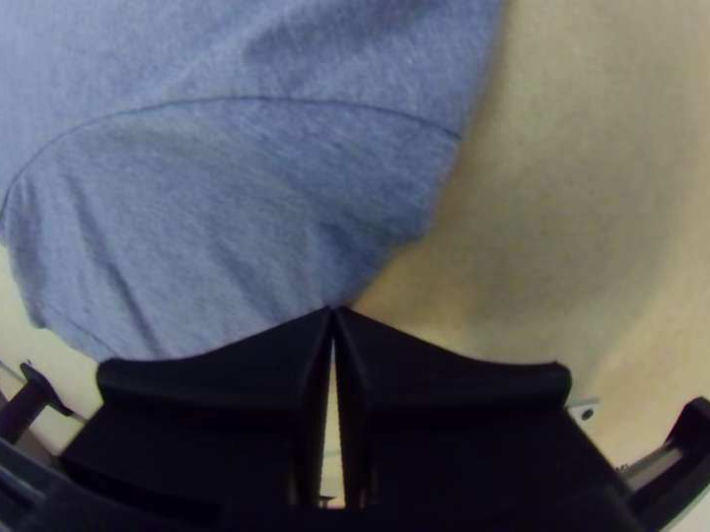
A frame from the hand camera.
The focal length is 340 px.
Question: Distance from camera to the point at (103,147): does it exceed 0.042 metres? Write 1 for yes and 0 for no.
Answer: 1

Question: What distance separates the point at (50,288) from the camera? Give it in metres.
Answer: It's roughly 0.13 metres from the lens.

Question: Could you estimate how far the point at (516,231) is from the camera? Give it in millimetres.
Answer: Maybe 99 millimetres.

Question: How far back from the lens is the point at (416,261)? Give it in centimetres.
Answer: Estimated at 11 centimetres.

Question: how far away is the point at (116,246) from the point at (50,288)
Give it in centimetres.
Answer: ~7 centimetres

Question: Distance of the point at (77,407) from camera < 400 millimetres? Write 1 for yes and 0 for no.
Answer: 1

